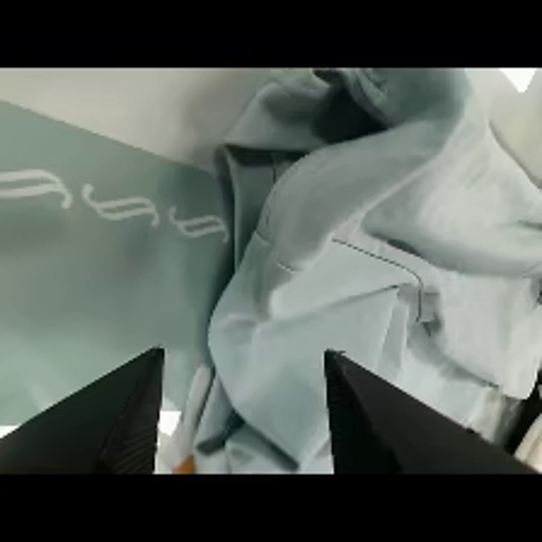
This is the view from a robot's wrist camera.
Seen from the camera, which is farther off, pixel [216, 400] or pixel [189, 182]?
pixel [216, 400]
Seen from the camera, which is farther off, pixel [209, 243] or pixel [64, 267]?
pixel [209, 243]
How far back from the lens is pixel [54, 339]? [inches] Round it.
7 inches
